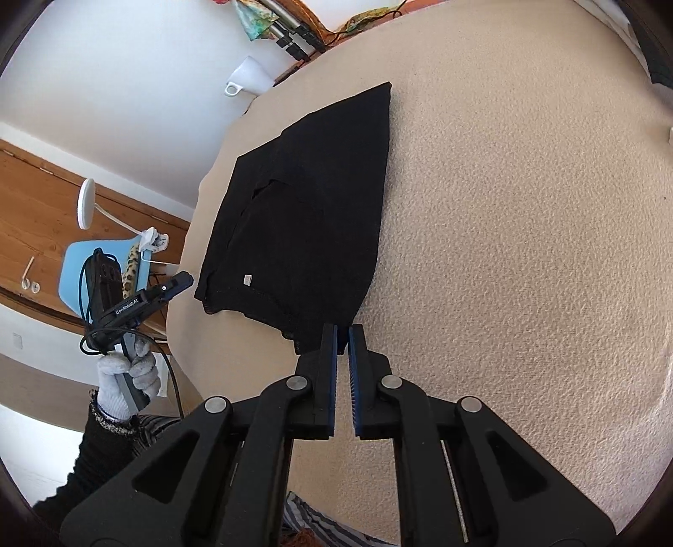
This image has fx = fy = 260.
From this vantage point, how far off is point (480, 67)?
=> 13.6 centimetres from the camera.
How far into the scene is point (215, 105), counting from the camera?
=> That's 60.7 centimetres.
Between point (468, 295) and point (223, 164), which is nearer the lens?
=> Point (468, 295) is closest.
